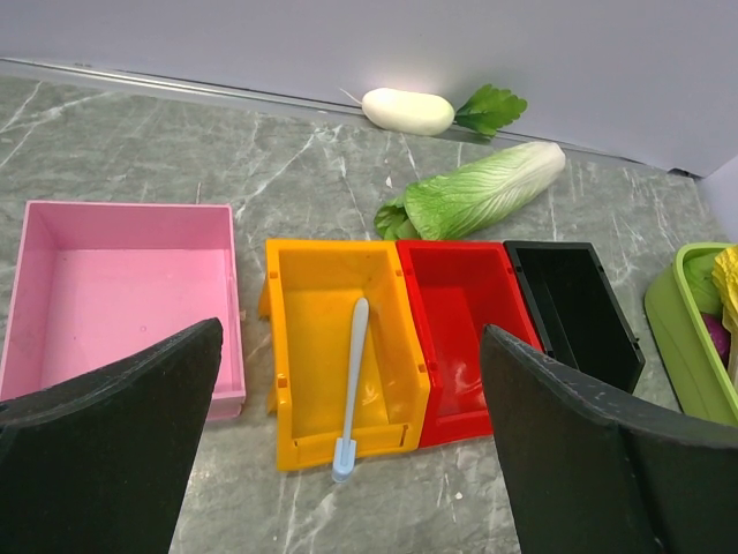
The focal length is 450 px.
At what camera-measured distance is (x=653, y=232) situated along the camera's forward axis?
0.685 metres

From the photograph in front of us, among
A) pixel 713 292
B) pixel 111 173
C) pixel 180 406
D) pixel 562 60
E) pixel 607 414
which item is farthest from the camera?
pixel 562 60

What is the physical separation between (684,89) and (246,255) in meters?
0.669

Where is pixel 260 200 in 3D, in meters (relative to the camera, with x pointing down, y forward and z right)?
(-0.087, 0.492, -0.117)

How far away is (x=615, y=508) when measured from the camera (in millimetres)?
68

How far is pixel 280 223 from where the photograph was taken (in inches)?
19.13

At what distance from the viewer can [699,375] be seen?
501 millimetres

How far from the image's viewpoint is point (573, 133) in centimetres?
71.9

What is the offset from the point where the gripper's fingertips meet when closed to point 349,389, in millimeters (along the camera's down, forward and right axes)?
(75, 232, -9)

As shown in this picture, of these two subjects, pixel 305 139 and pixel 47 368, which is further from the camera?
pixel 305 139

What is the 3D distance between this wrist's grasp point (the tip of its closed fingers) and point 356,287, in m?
0.314

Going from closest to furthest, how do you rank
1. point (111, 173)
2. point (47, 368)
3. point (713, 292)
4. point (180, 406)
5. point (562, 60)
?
point (180, 406)
point (47, 368)
point (111, 173)
point (713, 292)
point (562, 60)

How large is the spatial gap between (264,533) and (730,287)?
540 millimetres

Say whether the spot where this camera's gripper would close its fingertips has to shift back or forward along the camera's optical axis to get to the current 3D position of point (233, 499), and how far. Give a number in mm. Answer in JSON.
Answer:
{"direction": "forward", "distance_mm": 201}

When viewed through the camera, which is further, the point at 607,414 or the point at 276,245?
the point at 276,245

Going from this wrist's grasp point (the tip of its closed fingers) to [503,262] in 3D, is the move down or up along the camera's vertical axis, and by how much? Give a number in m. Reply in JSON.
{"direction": "up", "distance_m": 0.035}

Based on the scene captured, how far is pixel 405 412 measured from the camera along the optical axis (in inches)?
15.08

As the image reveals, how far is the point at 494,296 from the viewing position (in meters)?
0.465

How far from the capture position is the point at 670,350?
0.544 metres

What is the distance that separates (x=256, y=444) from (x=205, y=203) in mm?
248

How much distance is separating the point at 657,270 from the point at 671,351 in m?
0.153

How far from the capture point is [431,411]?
373 millimetres

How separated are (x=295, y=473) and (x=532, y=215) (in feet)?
1.478

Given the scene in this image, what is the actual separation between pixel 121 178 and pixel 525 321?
1.385 ft

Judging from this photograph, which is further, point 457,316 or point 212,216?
point 457,316

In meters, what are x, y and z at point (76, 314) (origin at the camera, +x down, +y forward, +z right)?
(0.029, 0.377, -0.245)

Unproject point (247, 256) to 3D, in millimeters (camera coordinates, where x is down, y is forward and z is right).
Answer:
(-23, 455, -121)
